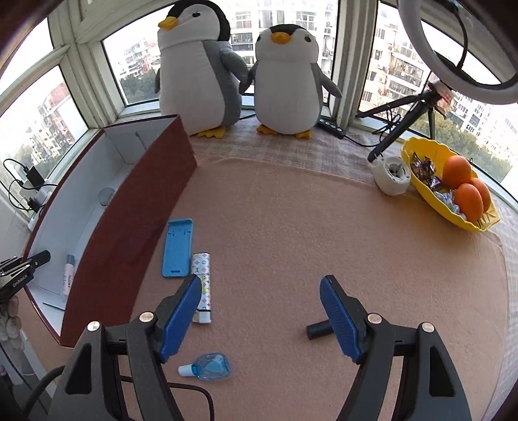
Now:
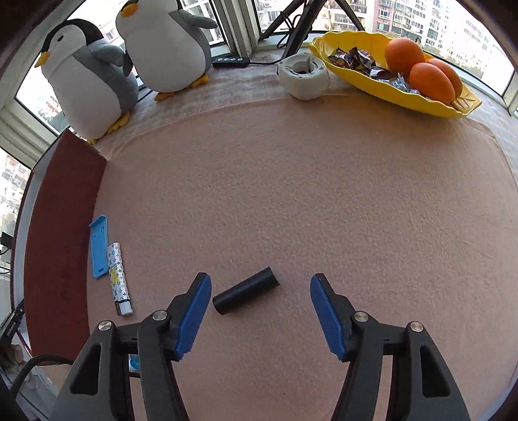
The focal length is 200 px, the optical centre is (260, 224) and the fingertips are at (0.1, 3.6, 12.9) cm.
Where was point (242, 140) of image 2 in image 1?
[340, 211]
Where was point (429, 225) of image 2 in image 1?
[440, 306]
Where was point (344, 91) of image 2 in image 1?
[411, 193]
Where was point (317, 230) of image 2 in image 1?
[379, 294]
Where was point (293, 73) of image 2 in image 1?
[389, 174]
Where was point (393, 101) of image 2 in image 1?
[442, 213]
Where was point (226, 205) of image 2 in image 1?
[325, 260]
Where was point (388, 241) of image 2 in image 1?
[415, 310]
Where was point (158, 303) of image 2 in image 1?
[245, 323]
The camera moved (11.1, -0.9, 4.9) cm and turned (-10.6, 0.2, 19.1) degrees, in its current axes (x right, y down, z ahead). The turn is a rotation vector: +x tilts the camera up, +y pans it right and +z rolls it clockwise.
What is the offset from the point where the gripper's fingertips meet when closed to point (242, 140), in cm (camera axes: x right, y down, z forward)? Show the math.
Match in image 1: (340, 211)
Lens distortion: too large to triangulate
Depth by eye ≈ 20.2 cm
Right of the camera ≈ -2.0 cm
Down from the camera ≈ -9.2 cm
Offset = (right, down, depth) - fingertips = (-2.0, -9.2, 20.2) - (0.1, 3.6, 12.9) = (-2.1, -12.8, 7.3) cm
Would the fingertips close on that exact spot? no
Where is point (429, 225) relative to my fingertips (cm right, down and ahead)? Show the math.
Match in image 1: (440, 306)
Lens distortion: too large to triangulate
Depth by eye ≈ 13.9 cm
Right of the camera ≈ 16.1 cm
Down from the camera ≈ 0.1 cm
Offset = (right, down, depth) - fingertips = (16.1, 0.1, 13.9) - (0.1, 3.6, 12.9) = (16.0, -3.5, 1.0) cm
Would the fingertips close on that exact spot? no
